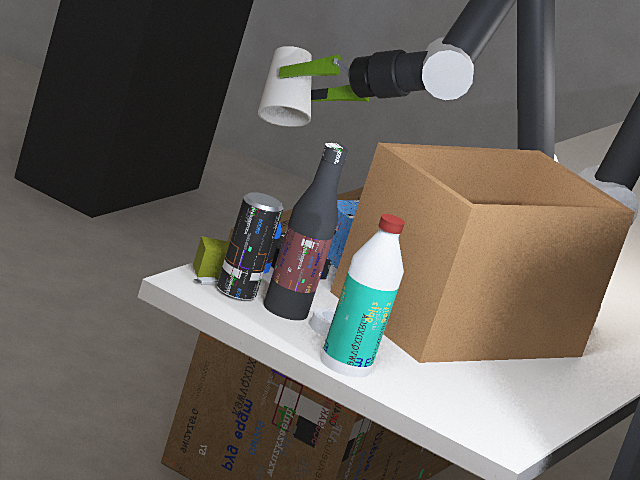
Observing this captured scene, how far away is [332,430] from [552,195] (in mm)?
1082

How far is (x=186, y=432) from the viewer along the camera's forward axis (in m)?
4.109

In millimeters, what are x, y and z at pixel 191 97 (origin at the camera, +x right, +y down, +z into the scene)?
(-321, -356, 5408)

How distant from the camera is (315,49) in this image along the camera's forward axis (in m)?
5.886

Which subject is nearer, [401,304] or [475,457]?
[475,457]

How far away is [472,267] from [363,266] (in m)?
0.190

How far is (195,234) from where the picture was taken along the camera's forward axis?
5344mm

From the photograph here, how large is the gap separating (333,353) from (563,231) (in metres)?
0.372

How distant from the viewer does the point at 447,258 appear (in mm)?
2735

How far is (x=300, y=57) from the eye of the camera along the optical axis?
321.3 cm

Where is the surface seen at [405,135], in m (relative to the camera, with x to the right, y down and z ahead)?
(0.231, -0.282, 5.848)

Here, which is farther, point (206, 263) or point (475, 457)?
point (206, 263)

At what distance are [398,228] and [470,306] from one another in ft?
0.703

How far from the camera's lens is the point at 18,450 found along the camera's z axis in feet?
13.233

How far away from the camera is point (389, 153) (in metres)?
2.823

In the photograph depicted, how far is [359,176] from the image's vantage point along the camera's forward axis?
592.4 cm

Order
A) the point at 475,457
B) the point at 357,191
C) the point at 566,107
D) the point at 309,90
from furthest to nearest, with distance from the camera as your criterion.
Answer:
the point at 566,107 → the point at 357,191 → the point at 309,90 → the point at 475,457

